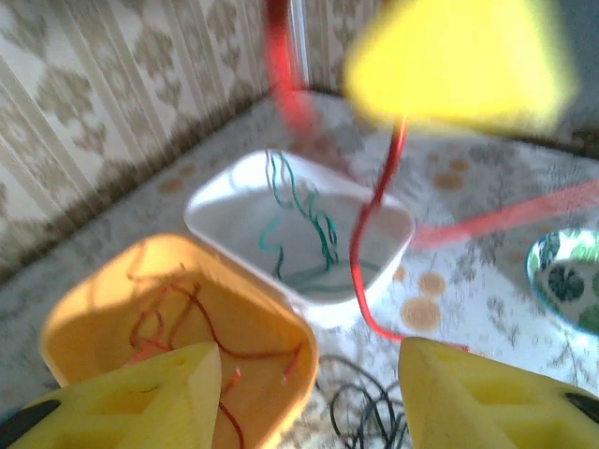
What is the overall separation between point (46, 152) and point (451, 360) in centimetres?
53.2

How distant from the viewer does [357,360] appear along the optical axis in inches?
13.52

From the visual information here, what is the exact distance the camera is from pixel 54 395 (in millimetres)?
67

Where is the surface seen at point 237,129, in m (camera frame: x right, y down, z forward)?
(-0.117, -0.171, 0.652)

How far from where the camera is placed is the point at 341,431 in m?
0.303

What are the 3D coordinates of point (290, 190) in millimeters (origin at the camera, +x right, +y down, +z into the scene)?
(-17, -48, 507)

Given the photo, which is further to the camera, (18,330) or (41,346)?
(18,330)

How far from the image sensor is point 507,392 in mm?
70

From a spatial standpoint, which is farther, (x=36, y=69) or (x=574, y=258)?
(x=36, y=69)

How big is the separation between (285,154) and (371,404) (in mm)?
301

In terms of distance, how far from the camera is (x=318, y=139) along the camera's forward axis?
0.604 m

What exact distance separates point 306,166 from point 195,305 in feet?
0.690

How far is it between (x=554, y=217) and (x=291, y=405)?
0.387 meters

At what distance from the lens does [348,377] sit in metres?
0.333

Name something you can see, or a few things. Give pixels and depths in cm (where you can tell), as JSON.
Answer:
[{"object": "white bin", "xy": [229, 202], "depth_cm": 48.0}, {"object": "green cable", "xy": [318, 229]}, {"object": "patterned bowl", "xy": [562, 281], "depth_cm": 36.3}]

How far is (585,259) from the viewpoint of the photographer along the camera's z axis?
35.9 centimetres

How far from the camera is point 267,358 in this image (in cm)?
34.9

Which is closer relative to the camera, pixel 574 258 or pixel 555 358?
pixel 555 358
